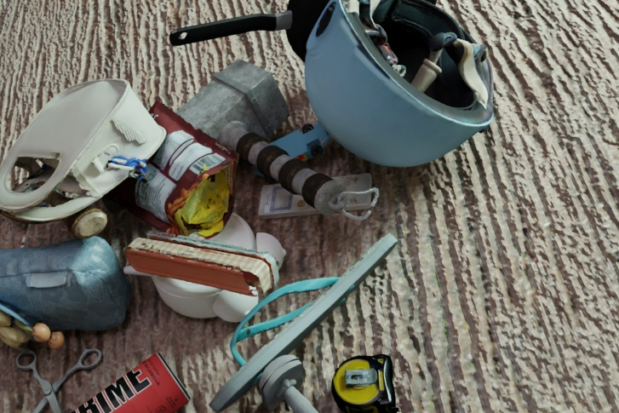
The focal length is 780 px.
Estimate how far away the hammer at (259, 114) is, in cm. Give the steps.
Edge pixels: (216, 73), (360, 219)
True size across the view ~ 24.2 cm
Apparent size = sqrt((360 - 216)**2 + (219 - 73)**2) = 205 px
Distance from the camera = focal length * true size / apparent size = 780 * 24.2 / 205 = 92.1 cm
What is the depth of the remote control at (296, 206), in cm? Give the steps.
Edge pixels: (258, 205), (371, 195)
True size across the view ~ 13.8 cm
Apparent size = sqrt((371 - 258)**2 + (205 - 195)**2) = 113 px
Distance from the camera = focal length * true size / apparent size = 780 * 13.8 / 113 = 95.3 cm
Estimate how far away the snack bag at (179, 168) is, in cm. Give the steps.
Edge pixels: (132, 171), (224, 227)
True size across the view ~ 12.5 cm
Apparent size = sqrt((224 - 132)**2 + (227 - 171)**2) = 108 px
Distance from the camera = focal length * true size / apparent size = 780 * 12.5 / 108 = 90.3 cm
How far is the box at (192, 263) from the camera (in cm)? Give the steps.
Edge pixels: (127, 246), (278, 279)
True size across the view ~ 15.8 cm
Apparent size = sqrt((278 - 127)**2 + (279 - 246)**2) = 155 px
Distance from the camera = focal length * true size / apparent size = 780 * 15.8 / 155 = 79.5 cm
